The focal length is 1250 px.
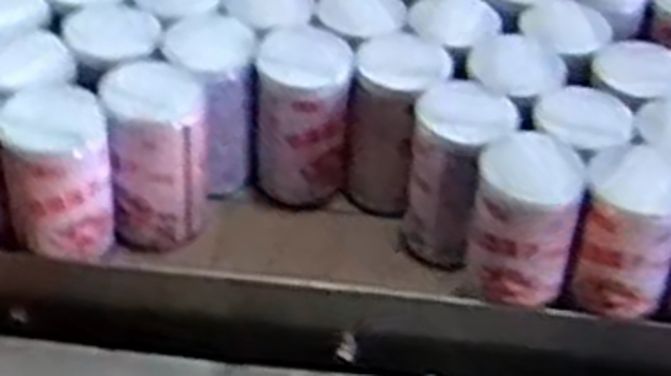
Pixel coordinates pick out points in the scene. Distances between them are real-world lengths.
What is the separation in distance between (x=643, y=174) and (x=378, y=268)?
19.1 cm

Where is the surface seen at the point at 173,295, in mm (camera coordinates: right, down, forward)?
(-110, 73, 851)

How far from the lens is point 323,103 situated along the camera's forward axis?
2.651ft

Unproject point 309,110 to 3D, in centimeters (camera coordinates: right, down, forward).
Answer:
(-1.7, -5.0, 81.1)

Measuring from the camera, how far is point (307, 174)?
0.864m

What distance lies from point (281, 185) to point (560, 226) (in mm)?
216

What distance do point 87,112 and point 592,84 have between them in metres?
0.320

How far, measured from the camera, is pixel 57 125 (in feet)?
2.487

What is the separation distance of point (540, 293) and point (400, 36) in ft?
0.674

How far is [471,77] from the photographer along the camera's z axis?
812 mm

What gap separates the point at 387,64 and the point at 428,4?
0.079m

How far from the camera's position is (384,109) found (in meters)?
0.823

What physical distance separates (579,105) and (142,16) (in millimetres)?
299

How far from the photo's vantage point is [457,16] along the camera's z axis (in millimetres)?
863

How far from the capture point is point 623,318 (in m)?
0.762

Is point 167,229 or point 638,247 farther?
point 167,229

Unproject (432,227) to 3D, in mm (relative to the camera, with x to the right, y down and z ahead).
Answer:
(63, 26, 805)

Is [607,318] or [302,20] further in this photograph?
[302,20]

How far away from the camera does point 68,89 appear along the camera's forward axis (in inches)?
30.70

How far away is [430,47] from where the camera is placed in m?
0.836
